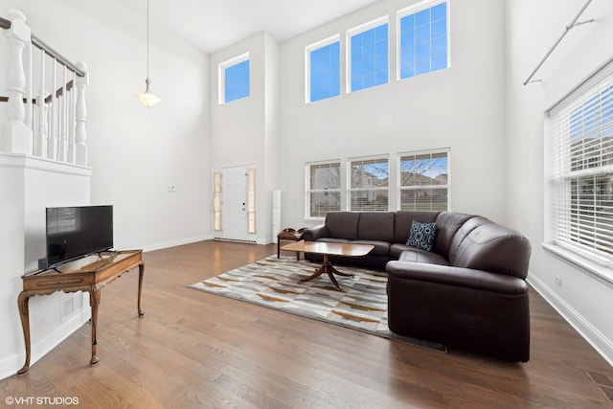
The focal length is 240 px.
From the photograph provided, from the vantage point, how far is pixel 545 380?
151cm

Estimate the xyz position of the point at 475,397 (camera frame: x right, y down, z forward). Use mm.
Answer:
(960, 1099, 1377)

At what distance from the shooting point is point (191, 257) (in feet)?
16.0

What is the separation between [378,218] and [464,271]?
8.69 feet

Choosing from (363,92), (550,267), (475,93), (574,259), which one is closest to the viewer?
(574,259)

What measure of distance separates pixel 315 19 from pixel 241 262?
5703 millimetres

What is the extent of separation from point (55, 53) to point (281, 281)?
3.22 metres

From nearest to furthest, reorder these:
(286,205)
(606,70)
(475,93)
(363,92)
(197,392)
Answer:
1. (197,392)
2. (606,70)
3. (475,93)
4. (363,92)
5. (286,205)

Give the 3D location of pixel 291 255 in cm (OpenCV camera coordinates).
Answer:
(-31, 105, 500)

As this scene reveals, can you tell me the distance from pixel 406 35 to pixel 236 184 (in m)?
5.29

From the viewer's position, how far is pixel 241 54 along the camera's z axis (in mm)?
6535

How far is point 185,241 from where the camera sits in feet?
20.9

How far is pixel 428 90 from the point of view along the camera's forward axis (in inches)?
189

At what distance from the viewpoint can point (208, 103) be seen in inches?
280

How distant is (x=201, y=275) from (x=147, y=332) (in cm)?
160

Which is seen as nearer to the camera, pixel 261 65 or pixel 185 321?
pixel 185 321

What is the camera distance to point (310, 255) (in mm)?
4375

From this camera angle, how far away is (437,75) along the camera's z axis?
15.5 ft

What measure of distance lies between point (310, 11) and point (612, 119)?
558cm

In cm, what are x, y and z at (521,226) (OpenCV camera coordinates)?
(314, 32, 354)

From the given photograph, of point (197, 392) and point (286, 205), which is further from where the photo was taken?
point (286, 205)

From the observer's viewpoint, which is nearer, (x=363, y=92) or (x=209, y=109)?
(x=363, y=92)

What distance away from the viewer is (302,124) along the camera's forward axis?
20.2ft
